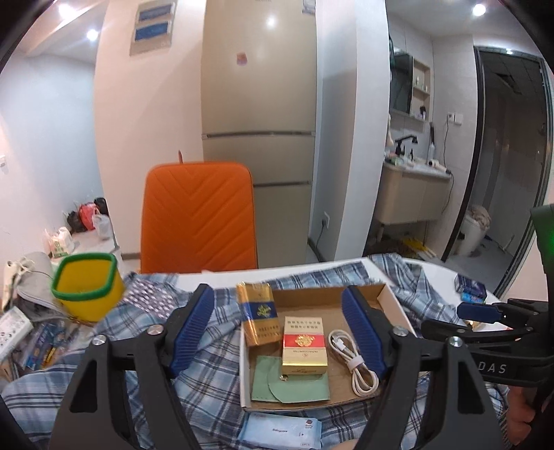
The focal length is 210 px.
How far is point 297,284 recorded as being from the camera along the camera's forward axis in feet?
1.292

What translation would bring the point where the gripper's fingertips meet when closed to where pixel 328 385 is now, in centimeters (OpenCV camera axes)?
(6.6, 15.9, 8.0)

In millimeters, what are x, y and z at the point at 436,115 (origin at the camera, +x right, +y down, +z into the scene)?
(1525, -1106, 1366)

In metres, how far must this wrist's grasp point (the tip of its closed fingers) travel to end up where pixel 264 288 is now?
0.168

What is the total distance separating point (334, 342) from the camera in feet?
0.856

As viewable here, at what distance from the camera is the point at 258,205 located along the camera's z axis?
1.014m

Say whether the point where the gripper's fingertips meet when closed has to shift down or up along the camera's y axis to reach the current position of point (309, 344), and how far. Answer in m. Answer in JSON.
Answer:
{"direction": "down", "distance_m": 0.111}

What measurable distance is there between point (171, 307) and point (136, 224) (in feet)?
4.775

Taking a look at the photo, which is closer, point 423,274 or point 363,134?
point 423,274

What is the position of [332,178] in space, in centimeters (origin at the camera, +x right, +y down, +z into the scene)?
(36.6, -33.7, 131.2)

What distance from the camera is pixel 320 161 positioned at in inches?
57.42

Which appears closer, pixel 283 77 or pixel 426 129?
pixel 283 77

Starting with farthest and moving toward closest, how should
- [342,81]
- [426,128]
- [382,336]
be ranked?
[426,128], [342,81], [382,336]

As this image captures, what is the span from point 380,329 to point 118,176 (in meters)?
1.704

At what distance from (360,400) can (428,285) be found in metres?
0.288

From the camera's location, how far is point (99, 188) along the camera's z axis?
2.259 m

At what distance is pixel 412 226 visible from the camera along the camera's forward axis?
1956 mm

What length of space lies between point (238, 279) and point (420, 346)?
1.206ft

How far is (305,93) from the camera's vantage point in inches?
31.45

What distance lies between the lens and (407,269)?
0.396 metres

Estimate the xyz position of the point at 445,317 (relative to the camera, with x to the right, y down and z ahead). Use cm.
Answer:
(29.5, 15.1, 25.9)

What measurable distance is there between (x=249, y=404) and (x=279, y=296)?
17.3 cm

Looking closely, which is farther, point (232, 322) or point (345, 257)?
point (345, 257)

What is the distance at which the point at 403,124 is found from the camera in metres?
1.426

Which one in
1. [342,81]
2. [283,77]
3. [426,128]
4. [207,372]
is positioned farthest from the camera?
[426,128]

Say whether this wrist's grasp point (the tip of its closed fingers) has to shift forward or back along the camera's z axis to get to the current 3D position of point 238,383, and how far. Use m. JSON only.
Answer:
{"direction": "forward", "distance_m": 0.089}

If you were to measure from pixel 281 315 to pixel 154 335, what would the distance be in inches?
10.55
